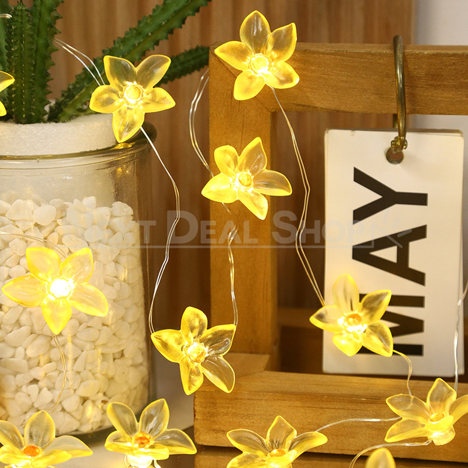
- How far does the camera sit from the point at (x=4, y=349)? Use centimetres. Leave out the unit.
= 38.6
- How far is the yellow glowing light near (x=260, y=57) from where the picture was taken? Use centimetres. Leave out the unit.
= 37.7
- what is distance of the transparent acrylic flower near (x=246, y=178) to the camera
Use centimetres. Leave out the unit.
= 38.2
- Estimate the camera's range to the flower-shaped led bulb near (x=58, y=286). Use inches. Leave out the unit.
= 14.5
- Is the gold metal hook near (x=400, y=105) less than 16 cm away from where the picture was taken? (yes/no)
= No.
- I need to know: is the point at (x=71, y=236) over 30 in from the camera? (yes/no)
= No.
